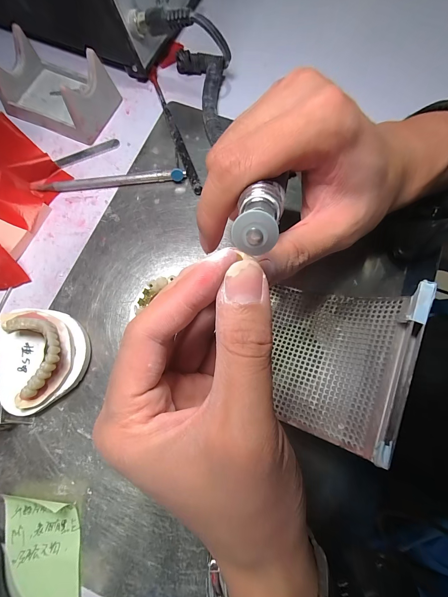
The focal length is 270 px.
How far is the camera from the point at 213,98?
0.886 ft

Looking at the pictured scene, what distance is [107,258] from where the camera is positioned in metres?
0.232

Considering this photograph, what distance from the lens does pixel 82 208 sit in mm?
249

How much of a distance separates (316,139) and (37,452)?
0.258 meters

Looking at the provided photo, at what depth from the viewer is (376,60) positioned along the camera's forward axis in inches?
33.34

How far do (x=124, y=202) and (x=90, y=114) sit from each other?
0.290 ft

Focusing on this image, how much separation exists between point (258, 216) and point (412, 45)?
3.757ft

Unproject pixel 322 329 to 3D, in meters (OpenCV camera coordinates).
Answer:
(0.070, 0.024, 0.193)

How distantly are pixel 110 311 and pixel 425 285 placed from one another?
0.214 meters

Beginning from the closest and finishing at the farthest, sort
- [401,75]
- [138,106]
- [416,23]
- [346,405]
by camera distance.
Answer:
[346,405], [138,106], [416,23], [401,75]

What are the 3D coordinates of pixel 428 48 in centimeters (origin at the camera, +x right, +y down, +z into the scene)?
(59.2, -71.9, 86.0)

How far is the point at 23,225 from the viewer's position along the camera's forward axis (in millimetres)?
232

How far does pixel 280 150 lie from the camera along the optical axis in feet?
0.357

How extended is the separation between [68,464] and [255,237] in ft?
0.681

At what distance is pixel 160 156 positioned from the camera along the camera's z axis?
0.265 meters

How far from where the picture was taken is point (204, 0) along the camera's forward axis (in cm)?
34.7

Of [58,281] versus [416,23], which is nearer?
[58,281]

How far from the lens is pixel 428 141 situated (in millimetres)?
170

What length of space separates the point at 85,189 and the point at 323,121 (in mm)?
223

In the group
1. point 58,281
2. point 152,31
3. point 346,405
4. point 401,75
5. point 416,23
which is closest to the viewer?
point 346,405

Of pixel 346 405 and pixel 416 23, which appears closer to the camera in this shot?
pixel 346 405

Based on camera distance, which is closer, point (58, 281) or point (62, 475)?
point (62, 475)

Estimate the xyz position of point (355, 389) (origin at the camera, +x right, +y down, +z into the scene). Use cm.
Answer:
(7.9, 5.6, 16.1)
